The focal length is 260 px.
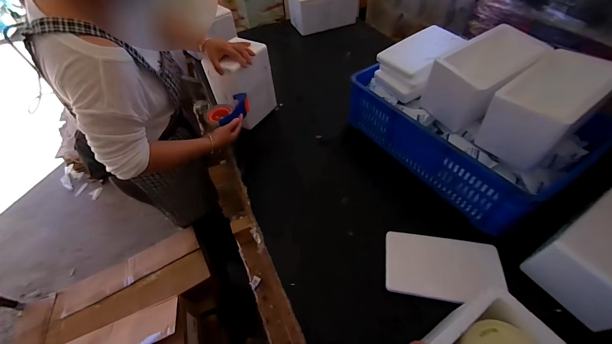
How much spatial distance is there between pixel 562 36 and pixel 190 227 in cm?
145.9

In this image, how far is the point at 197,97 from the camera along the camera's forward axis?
131.1 centimetres

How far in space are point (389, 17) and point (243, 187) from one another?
1650 millimetres

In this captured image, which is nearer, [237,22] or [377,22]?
[237,22]

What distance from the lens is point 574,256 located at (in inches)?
20.05

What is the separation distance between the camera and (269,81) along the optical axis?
0.954 meters

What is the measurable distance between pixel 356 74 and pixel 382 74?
0.281 ft

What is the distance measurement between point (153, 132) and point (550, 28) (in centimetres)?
125.3

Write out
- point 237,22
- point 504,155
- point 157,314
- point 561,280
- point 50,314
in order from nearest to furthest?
point 561,280 → point 504,155 → point 157,314 → point 50,314 → point 237,22

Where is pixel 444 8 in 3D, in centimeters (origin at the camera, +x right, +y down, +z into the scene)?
(75.5, -89.6, 142.4)

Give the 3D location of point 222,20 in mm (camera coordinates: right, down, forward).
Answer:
(-414, -749, 1288)

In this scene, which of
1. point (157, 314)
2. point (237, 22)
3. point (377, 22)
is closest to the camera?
point (157, 314)

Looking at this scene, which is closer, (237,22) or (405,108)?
(405,108)

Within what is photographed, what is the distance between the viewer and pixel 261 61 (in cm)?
88.2

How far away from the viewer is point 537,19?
33.98 inches

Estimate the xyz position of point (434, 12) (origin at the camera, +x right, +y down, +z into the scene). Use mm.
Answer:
(731, -911, 1489)

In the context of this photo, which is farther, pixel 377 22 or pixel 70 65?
pixel 377 22

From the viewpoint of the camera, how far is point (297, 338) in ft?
1.846

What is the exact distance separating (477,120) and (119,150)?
86.0 centimetres

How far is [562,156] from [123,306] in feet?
4.606

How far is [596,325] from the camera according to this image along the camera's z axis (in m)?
0.507

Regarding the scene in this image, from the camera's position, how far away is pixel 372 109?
0.823 m

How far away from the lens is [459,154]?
0.624 metres
